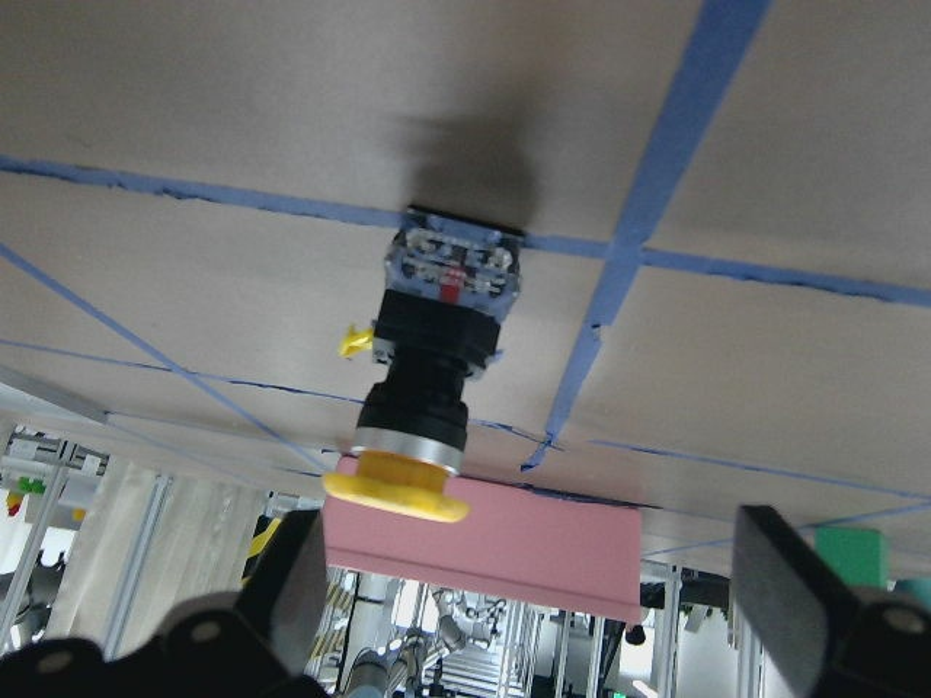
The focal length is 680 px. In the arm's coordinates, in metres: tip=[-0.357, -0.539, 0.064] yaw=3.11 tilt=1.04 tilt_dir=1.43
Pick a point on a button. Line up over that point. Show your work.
Button: at (431, 386)
Going straight down, the gripper lands at: (567, 236)
Offset right in the image ≈ -0.029 m
Offset up in the image ≈ -0.005 m
Image right, in the arm's axes = (cos(yaw), sin(yaw)) = (cos(3.11), sin(3.11)) = (-1.000, 0.032)
Image up, in the arm's axes = (-sin(yaw), cos(yaw)) = (-0.032, -1.000)
Move = offset right · image right + offset up · image up = -0.029 · (-1.000, 0.032) + (-0.005) · (-0.032, -1.000) = (0.029, 0.004) m
Target = tip + move = (-0.357, -0.539) + (0.029, 0.004) = (-0.328, -0.535) m
Distance to move = √(0.029² + 0.004²) = 0.029 m
Already lined up (within 0.02 m)? 0.029 ≥ 0.02, so no
